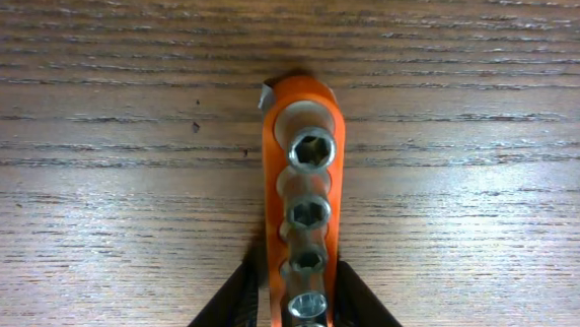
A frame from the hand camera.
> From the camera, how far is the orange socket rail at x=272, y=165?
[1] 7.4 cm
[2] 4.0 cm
1
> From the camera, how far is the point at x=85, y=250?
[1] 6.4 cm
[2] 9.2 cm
2
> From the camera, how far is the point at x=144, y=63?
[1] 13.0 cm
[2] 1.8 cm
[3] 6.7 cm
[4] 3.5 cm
3
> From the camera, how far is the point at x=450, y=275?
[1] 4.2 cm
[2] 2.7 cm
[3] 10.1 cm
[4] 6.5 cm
3
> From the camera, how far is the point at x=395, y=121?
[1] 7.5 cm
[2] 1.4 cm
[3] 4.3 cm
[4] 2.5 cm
1
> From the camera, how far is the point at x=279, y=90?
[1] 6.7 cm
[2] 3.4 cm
1
